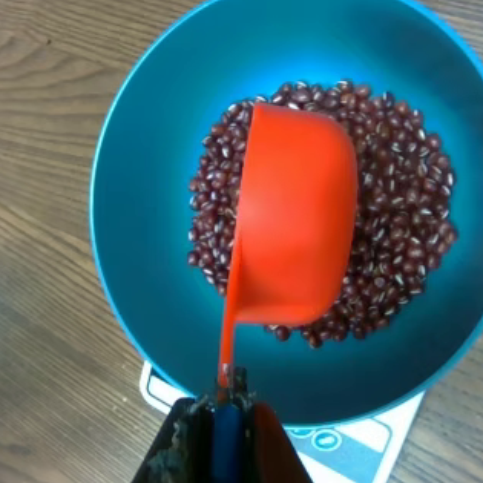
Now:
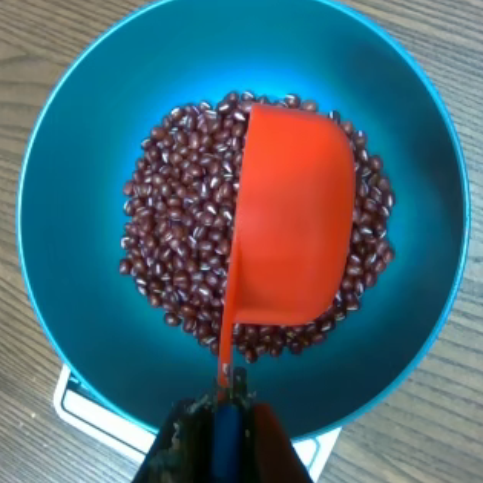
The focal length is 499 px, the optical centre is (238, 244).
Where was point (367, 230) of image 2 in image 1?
[426, 211]
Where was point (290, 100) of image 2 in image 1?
[343, 85]
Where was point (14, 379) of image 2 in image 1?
[107, 366]
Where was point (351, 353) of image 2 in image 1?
[414, 337]
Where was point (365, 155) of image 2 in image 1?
[422, 134]
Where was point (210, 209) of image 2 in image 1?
hidden
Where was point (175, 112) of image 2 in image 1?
[232, 108]
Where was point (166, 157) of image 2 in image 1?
[226, 152]
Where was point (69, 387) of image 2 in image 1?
[152, 373]
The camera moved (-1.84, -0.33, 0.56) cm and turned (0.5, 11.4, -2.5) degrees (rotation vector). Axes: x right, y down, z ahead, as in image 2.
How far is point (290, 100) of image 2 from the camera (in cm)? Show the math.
Same point in image 1: (343, 85)
Lens distortion: small
Corrected for the turn = (343, 85) rotated by (-0.5, -11.4, 2.5) degrees = (249, 96)
Shift in x = 249 - 290 = -41 px
Pixels from centre = 249 - 238 = 11 px
Depth = (focal length · move right - pixels from centre · move ahead) / shift = (499 · (-1.84) - 11 · 0.56) / (-41) = (-918.16 - 6.16) / (-41) = -924.32 / (-41) = 22.5 cm
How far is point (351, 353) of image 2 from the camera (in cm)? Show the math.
Same point in image 1: (414, 337)
Lens distortion: small
Corrected for the turn = (414, 337) rotated by (-0.5, -11.4, 2.5) degrees = (305, 342)
Shift in x = 305 - 351 = -46 px
Pixels from centre = 305 - 238 = 67 px
Depth = (focal length · move right - pixels from centre · move ahead) / shift = (499 · (-1.84) - 67 · 0.56) / (-46) = (-918.16 - 37.52) / (-46) = -955.68 / (-46) = 20.8 cm
